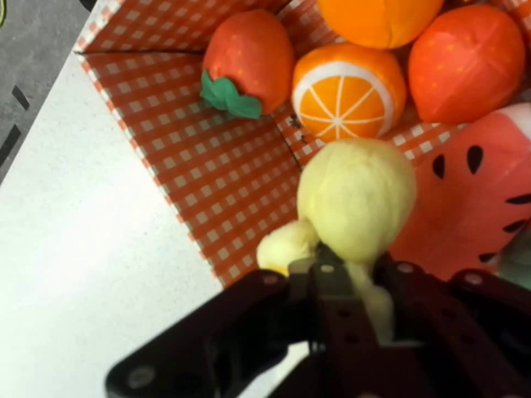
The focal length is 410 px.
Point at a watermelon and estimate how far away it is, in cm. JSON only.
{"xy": [491, 182], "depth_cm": 16.4}
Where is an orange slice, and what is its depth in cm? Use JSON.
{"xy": [347, 94], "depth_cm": 18.6}
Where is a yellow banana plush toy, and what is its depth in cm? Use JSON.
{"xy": [355, 195], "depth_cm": 14.1}
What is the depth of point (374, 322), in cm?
11.3
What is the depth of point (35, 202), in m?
0.401
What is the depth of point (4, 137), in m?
1.730
